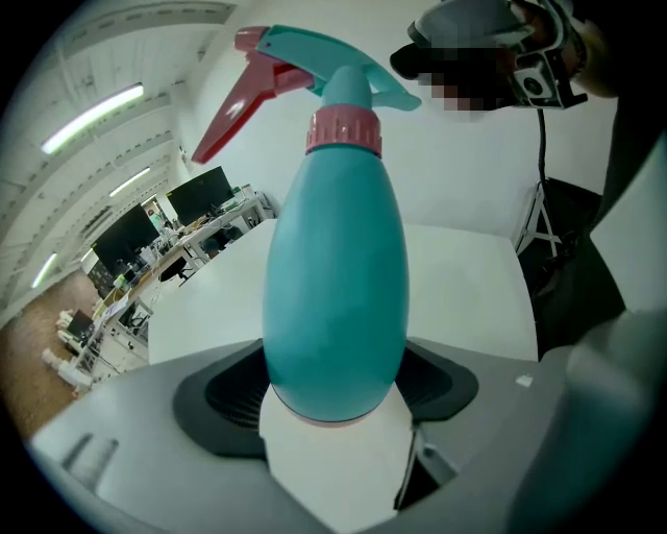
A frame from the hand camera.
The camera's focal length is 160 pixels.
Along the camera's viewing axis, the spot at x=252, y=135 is 112.5 cm out.
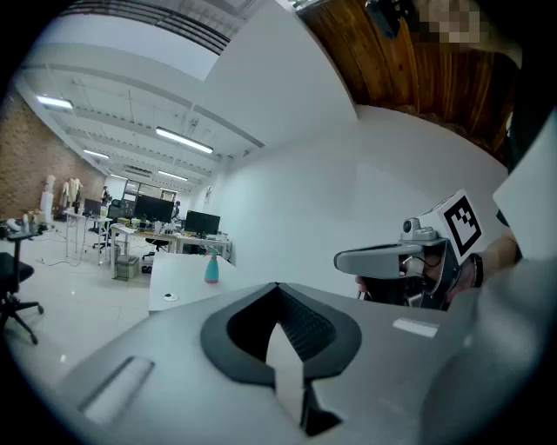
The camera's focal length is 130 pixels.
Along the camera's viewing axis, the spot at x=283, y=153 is 188.1 cm out.
